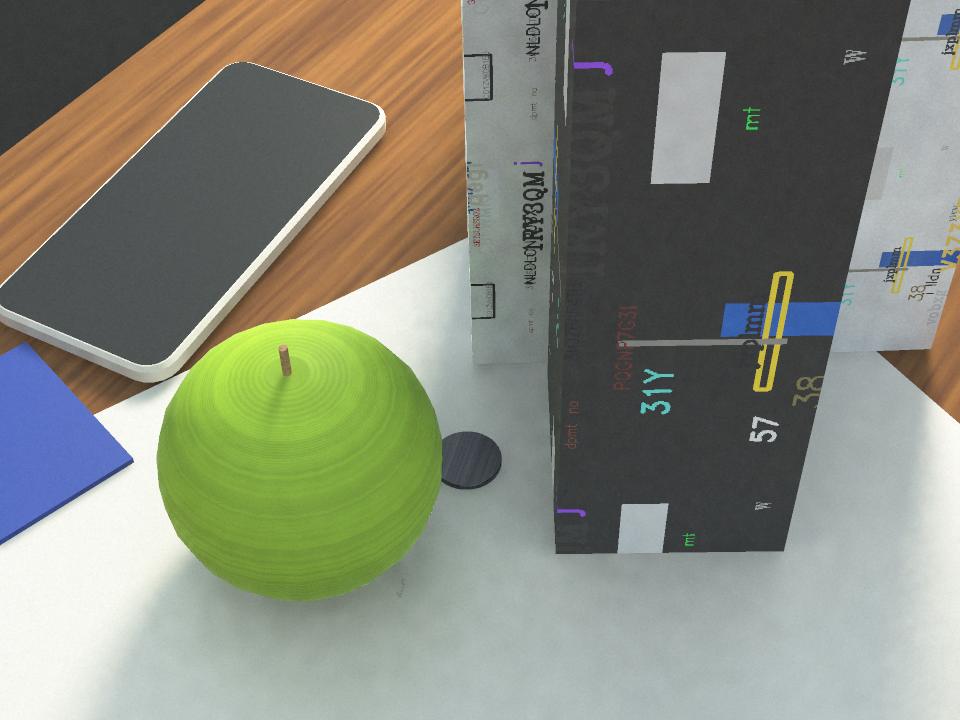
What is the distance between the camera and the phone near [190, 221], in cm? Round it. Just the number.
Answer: 56
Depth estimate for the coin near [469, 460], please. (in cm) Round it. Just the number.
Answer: 49
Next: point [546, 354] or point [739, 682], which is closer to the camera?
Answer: point [739, 682]
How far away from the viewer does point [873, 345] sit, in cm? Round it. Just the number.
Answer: 52
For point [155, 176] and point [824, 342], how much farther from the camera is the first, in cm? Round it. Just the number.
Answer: 18
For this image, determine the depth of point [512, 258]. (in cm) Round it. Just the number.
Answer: 48
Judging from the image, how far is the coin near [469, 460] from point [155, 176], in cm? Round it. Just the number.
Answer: 18
